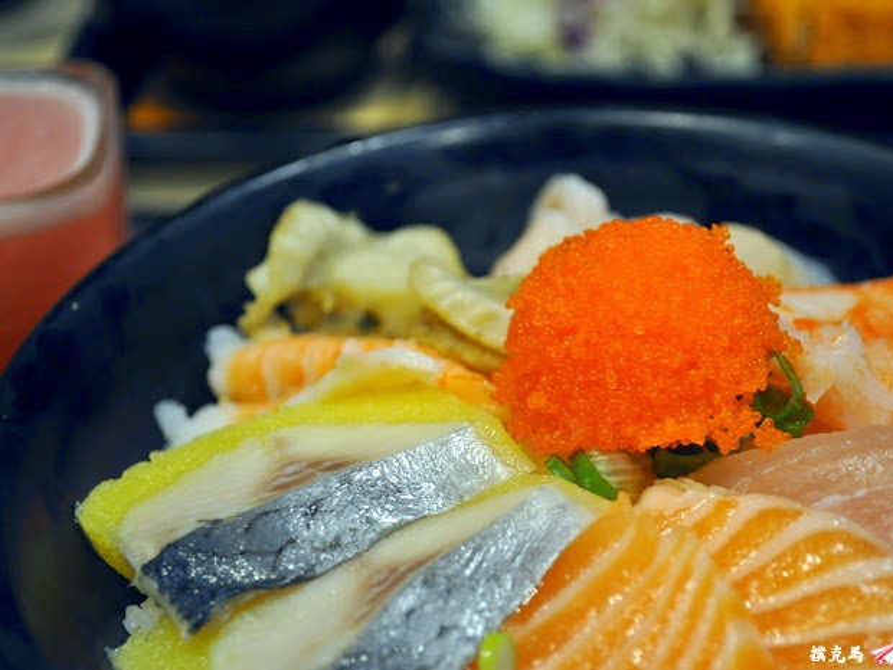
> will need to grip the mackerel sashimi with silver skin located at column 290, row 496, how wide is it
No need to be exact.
2 centimetres
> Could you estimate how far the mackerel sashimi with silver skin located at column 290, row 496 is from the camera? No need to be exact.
22 centimetres
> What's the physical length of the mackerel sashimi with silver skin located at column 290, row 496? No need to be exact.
6 centimetres
